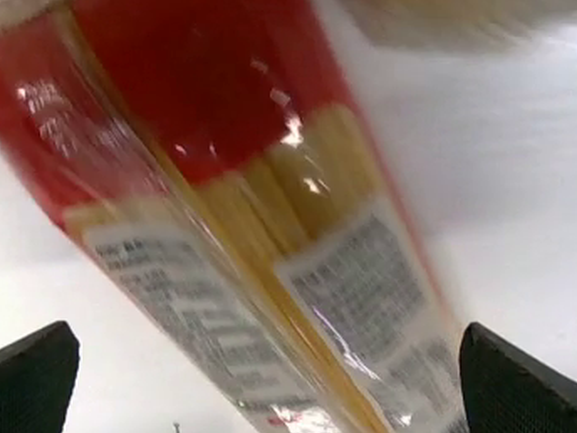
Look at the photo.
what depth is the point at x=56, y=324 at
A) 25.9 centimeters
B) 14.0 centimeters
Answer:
B)
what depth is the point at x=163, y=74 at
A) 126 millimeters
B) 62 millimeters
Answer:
A)
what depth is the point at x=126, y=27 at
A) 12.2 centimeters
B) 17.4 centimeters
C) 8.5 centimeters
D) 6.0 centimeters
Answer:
A)
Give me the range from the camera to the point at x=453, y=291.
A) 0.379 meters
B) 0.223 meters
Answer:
B)
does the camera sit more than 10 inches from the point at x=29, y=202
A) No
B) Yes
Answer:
A)
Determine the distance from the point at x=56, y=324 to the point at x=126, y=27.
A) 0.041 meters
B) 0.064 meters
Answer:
B)
